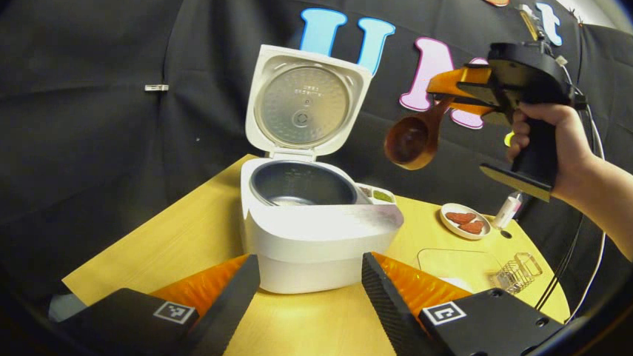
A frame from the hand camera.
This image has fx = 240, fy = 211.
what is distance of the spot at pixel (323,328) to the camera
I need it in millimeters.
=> About 303 mm
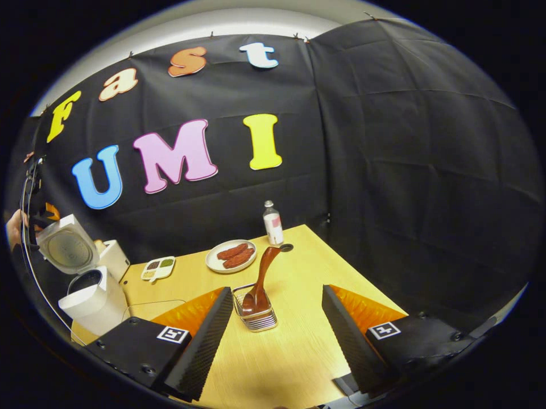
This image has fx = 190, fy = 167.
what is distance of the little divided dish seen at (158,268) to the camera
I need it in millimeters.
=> About 598 mm
